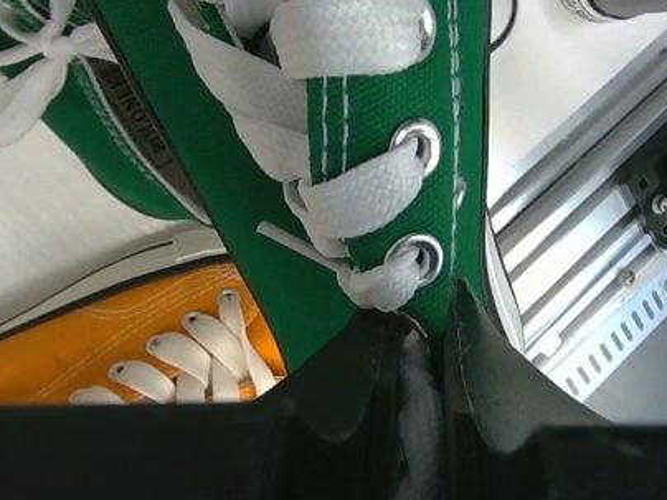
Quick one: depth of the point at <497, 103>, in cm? 34.8 cm.
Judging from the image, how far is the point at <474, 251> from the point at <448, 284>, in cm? 1.2 cm.
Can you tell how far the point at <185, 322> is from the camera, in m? 0.281 m.
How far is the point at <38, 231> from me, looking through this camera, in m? 0.296 m.
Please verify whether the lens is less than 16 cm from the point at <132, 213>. No.
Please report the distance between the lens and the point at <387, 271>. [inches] 4.2 in.
